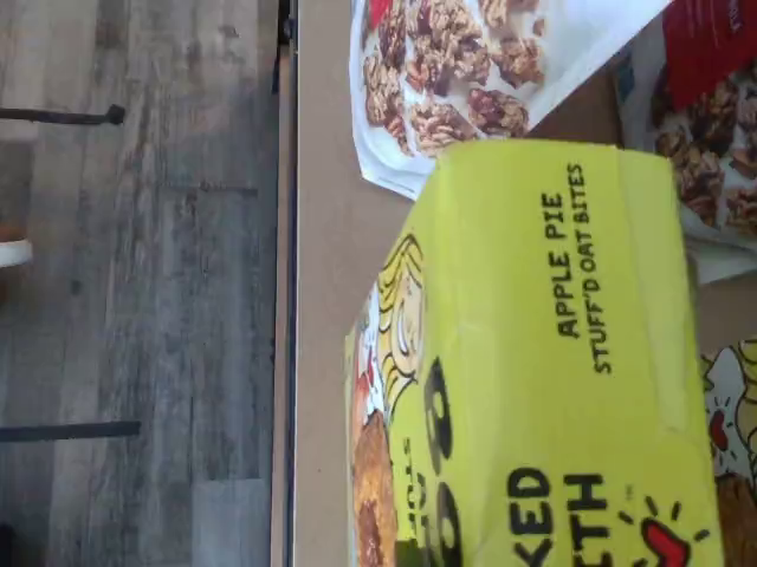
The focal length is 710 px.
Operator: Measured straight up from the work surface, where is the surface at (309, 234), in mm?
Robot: 0
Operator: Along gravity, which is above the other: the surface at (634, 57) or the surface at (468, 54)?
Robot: surface at (468, 54)
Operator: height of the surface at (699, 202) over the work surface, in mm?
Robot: 46
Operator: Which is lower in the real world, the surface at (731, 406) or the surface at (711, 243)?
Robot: surface at (711, 243)
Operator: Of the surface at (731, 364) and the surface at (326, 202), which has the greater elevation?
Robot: surface at (731, 364)
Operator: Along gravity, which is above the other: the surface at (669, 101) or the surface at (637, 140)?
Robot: surface at (669, 101)
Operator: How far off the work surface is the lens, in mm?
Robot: 269
